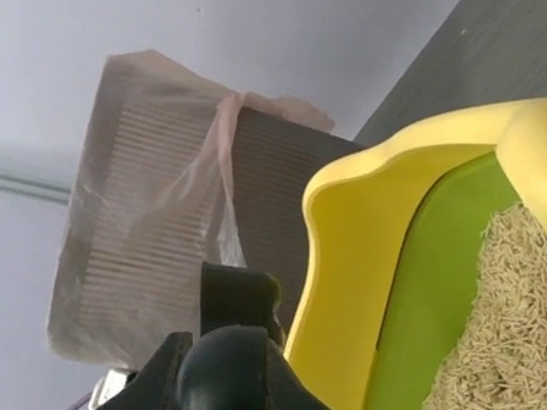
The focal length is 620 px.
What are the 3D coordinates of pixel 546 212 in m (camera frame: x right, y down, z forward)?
(0.067, 0.002, 0.159)

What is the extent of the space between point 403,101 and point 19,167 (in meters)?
0.678

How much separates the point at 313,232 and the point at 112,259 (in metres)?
0.156

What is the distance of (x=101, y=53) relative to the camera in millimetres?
782

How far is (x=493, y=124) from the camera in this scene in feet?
0.691

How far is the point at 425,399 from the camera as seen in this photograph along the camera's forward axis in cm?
40.0

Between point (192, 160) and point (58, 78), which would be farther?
point (58, 78)

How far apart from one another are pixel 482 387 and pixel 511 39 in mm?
280

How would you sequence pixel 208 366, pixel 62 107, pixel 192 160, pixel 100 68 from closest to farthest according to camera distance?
pixel 208 366
pixel 192 160
pixel 100 68
pixel 62 107

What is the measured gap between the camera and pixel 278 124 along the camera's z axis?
0.508m

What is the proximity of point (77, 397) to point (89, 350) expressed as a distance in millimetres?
571

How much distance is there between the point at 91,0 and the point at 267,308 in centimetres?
60.6

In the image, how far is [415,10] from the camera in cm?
67.2

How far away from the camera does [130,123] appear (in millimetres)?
455

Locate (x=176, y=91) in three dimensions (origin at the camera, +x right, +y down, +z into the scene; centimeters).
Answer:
(-7.5, -8.6, 48.6)

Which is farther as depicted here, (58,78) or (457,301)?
(58,78)

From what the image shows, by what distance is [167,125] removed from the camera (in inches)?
18.21

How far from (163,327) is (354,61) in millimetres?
430

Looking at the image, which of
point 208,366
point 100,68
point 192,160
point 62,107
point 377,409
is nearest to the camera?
point 208,366

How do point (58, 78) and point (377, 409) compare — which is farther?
point (58, 78)

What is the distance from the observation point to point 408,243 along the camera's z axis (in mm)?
395

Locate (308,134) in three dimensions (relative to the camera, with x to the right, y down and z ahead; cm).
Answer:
(2.8, -5.6, 52.1)

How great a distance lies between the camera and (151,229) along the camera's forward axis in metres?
0.436
